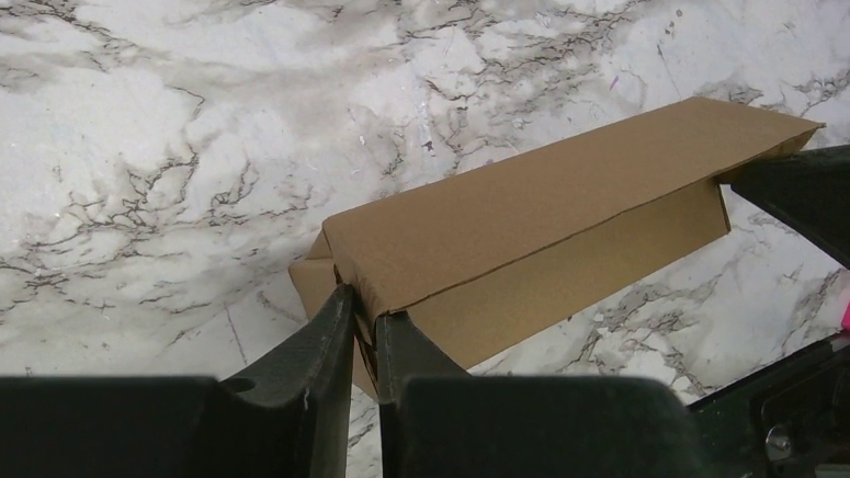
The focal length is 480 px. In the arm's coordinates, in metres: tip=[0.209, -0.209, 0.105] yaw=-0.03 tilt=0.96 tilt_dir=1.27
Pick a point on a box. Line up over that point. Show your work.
Box: pixel (493, 250)
Going straight down, the gripper lands at: (303, 279)
Error right in the image ~ 0.029 m
Error up in the image ~ 0.014 m
Image right, in the arm's axes = (cos(yaw), sin(yaw)) = (cos(-0.03), sin(-0.03)) = (1.000, -0.030)
Image up, in the arm's axes = (-sin(yaw), cos(yaw)) = (0.030, 1.000)
Move = error right * image right + error up * image up = 0.029 * (1.000, -0.030) + 0.014 * (0.030, 1.000) = (0.029, 0.013) m
New position = tip + move = (0.209, -0.209) + (0.029, 0.013) = (0.238, -0.196) m
Distance to move = sqrt(0.029**2 + 0.013**2) = 0.032 m
Already lined up (within 0.02 m)? 0.032 >= 0.02, so no
